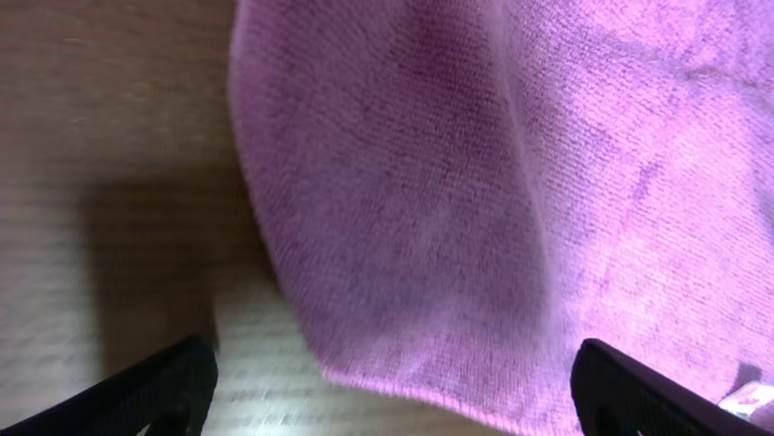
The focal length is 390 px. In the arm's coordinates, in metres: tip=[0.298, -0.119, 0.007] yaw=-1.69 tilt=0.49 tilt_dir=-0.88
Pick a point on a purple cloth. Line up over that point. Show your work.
Purple cloth: at (506, 151)
Spot straight below the gripper: (368, 335)
Gap right in the picture ≈ 0.041 m
Gap up in the picture ≈ 0.051 m
Picture right, in the arm's axes = (cos(yaw), sin(yaw)) = (cos(-1.69), sin(-1.69)) = (-0.119, -0.993)
Picture up, in the arm's axes = (-sin(yaw), cos(yaw)) = (0.993, -0.119)
Move = gap right × picture right + gap up × picture up = 0.041 × (-0.119, -0.993) + 0.051 × (0.993, -0.119) = (0.046, -0.047) m
Goal = tip + move = (0.298, -0.119) + (0.046, -0.047) = (0.344, -0.166) m
Length of the move = √(0.046² + (-0.047)²) = 0.066 m
Lined up before the move (within 0.02 m)? 0.066 ≥ 0.02, so no
